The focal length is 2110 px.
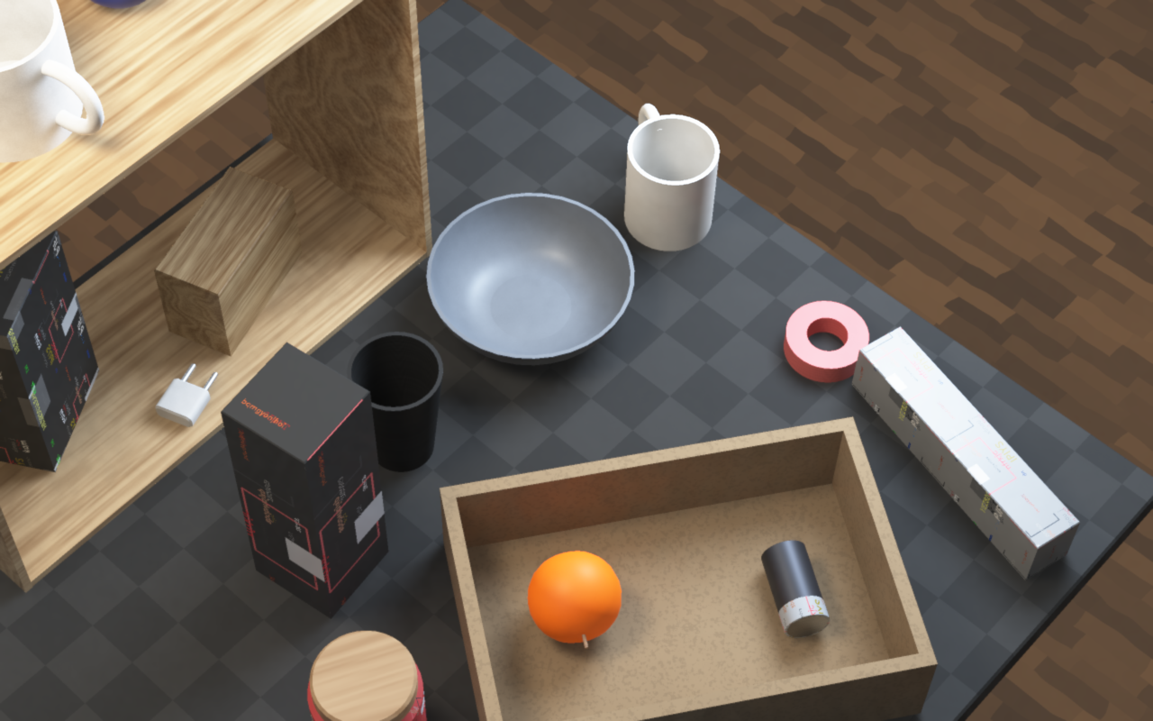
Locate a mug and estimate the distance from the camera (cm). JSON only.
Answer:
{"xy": [40, 83], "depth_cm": 126.9}

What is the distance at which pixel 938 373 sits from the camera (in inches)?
61.60

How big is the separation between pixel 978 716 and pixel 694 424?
2.550 ft

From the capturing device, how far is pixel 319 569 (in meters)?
1.437

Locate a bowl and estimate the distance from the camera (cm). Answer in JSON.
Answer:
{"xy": [531, 278], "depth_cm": 166.4}

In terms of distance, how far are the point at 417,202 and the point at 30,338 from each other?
0.328 metres

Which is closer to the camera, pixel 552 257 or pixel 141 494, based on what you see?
pixel 141 494

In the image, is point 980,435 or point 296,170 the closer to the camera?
point 980,435

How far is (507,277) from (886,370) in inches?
12.22

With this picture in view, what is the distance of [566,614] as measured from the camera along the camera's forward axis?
1435 mm

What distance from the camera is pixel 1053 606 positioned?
4.945 ft

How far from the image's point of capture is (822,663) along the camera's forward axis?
147.5cm

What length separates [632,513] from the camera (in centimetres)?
153.4

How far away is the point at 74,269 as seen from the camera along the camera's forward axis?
8.312 feet

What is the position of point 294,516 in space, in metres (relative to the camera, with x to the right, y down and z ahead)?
(-0.187, 0.104, 1.397)

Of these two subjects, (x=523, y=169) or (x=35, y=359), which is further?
(x=523, y=169)

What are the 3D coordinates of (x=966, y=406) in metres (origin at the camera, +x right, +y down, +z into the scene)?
(0.287, 0.033, 1.548)

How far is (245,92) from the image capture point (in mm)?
2700

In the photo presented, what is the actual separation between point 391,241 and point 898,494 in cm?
44.8
